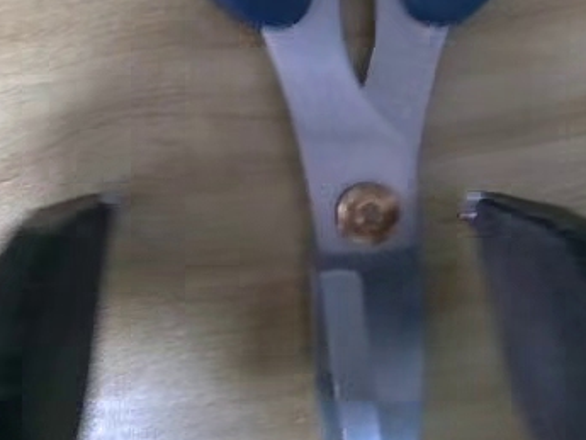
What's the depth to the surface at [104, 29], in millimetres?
109 millimetres
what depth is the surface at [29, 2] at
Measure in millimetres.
107 millimetres
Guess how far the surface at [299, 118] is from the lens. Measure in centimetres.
10.8 centimetres
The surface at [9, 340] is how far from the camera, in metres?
0.067 metres
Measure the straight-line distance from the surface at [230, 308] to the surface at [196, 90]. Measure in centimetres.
3.8 centimetres
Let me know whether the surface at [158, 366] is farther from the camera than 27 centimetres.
nope
